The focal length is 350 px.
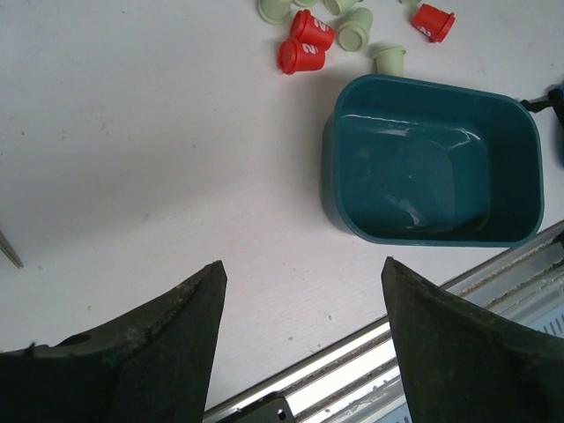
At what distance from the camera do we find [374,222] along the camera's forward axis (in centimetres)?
38.8

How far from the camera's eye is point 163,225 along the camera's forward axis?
33.3 centimetres

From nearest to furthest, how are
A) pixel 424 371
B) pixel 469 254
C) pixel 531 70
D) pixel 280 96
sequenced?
pixel 424 371 < pixel 280 96 < pixel 469 254 < pixel 531 70

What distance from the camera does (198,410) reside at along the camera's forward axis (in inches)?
4.37

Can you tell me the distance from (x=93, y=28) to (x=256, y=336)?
0.34m

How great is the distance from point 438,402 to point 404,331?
0.03 m

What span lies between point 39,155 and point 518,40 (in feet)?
1.97

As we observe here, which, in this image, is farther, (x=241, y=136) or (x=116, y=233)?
(x=241, y=136)

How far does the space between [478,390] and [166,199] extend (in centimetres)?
30.9

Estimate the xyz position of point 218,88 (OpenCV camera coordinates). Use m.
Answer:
(-0.067, -0.130, 0.359)

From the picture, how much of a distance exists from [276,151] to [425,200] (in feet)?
0.61

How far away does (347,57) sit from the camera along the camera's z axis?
401 mm

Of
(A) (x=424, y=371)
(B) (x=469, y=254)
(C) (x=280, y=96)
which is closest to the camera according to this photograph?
(A) (x=424, y=371)

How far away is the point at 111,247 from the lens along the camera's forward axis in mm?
320

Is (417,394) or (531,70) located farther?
(531,70)

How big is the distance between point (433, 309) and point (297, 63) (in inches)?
12.60

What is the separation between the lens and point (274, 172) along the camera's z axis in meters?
0.37

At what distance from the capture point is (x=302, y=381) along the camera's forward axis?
355mm

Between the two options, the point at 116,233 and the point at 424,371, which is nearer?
the point at 424,371

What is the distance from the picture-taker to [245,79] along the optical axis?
36.7cm

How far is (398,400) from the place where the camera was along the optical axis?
1.242 feet

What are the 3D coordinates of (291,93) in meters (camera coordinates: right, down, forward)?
(0.009, -0.131, 0.379)

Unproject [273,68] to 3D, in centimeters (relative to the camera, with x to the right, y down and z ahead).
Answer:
(-1.0, -15.8, 37.6)
